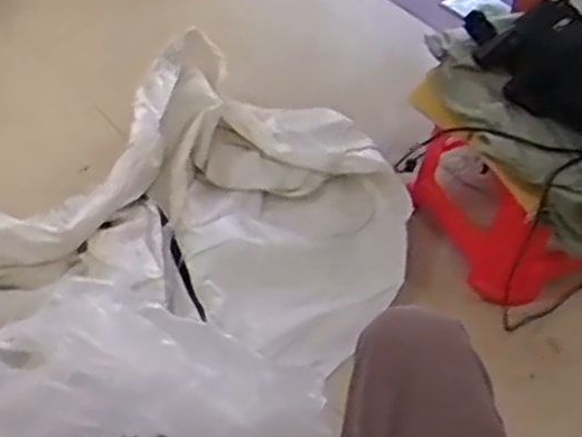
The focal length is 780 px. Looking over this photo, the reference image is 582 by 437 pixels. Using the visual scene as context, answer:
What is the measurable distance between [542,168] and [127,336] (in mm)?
654

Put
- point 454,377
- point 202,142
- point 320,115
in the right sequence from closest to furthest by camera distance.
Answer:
point 454,377, point 202,142, point 320,115

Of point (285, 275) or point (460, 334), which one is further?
point (285, 275)

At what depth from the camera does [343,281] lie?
129.0 centimetres

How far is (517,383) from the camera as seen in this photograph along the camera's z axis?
118.3 cm

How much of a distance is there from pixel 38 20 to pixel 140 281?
3.681 feet

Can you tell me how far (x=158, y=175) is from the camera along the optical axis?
4.384 feet

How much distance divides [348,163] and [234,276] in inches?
12.27

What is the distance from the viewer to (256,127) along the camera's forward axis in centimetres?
149.9

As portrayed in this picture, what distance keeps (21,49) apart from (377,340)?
5.503 ft

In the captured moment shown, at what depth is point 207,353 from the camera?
766mm

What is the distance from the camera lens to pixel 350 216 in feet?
4.506

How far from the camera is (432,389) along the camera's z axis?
0.636 meters

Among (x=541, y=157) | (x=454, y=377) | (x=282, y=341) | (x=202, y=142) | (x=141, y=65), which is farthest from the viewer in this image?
(x=141, y=65)

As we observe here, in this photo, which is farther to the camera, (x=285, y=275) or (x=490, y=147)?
(x=285, y=275)

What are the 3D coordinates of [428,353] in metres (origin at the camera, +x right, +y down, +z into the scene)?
(0.114, 0.112, 0.646)

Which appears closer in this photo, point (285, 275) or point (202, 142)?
point (285, 275)

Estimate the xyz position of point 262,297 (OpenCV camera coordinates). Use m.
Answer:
(-0.046, 0.126, 1.248)

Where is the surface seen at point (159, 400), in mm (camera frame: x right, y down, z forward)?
(-125, 173, 746)

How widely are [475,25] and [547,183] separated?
0.353 meters

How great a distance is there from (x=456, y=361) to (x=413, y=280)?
0.667 metres

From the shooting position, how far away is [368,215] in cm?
137.3

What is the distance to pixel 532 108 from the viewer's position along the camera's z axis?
3.862 ft
